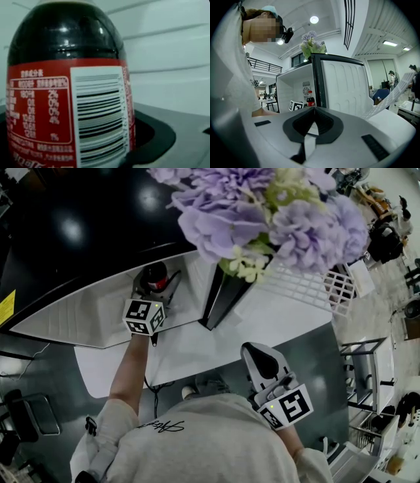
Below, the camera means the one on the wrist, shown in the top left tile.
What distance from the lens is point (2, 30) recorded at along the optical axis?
0.09 metres

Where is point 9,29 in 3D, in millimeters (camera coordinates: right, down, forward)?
(-109, -57, 95)

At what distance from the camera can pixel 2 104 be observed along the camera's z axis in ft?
0.34

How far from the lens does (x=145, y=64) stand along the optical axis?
0.446 ft

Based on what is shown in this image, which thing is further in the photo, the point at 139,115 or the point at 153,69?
the point at 153,69

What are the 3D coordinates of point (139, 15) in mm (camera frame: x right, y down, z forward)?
(46, -81, 129)

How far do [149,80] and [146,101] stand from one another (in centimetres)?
2.3

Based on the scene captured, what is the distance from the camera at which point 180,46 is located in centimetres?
11.7

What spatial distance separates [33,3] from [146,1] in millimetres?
155

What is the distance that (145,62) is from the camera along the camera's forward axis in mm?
136

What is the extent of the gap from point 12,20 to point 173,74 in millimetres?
195

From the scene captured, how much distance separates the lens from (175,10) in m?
0.11

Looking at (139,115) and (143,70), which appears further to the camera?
(143,70)

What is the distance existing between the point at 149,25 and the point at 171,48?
35 millimetres

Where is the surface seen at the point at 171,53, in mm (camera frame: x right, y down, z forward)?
(73, -29, 122)

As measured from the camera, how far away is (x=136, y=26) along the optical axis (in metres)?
0.13

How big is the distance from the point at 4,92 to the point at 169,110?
7.29 inches

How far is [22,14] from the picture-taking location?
10.4cm

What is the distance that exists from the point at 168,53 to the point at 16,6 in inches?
7.51

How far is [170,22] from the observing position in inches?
4.59
